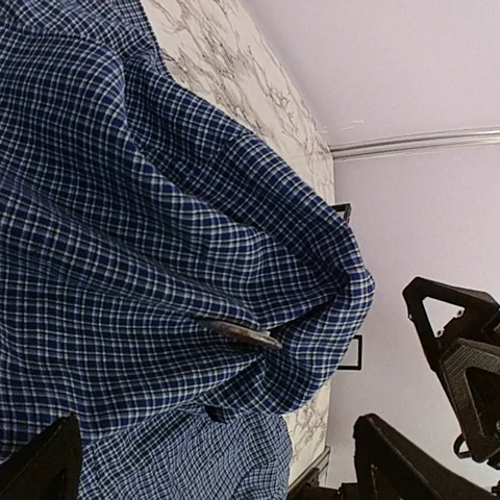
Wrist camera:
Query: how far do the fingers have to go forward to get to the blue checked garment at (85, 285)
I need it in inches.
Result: Estimated 2.1 inches.
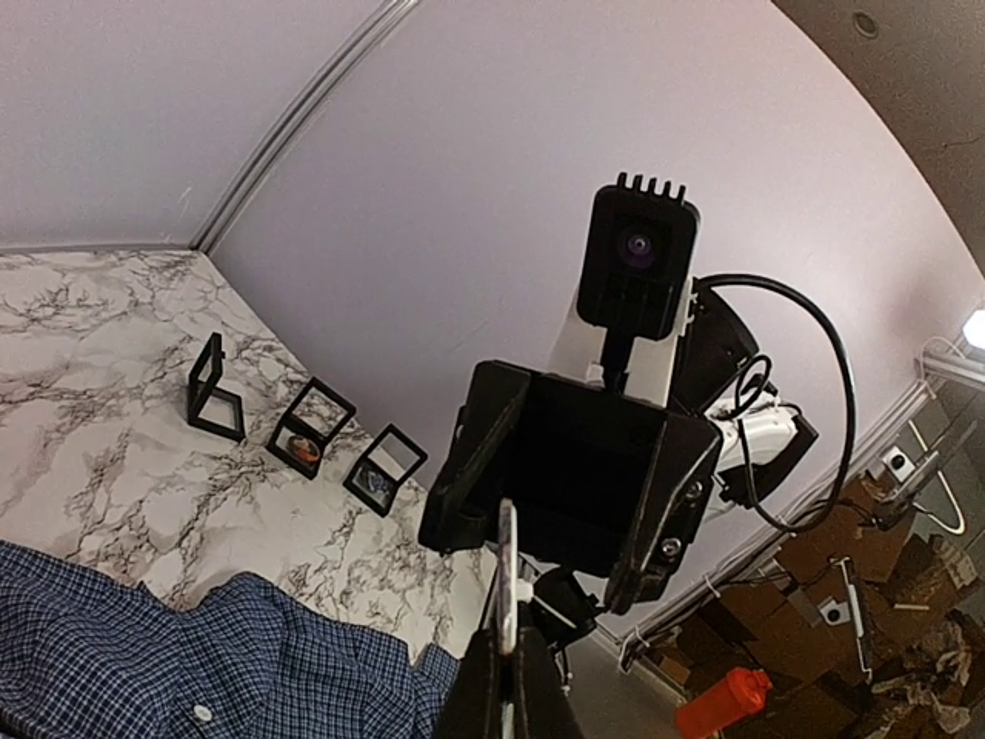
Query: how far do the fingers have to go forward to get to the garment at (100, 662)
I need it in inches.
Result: Estimated 1.5 inches.
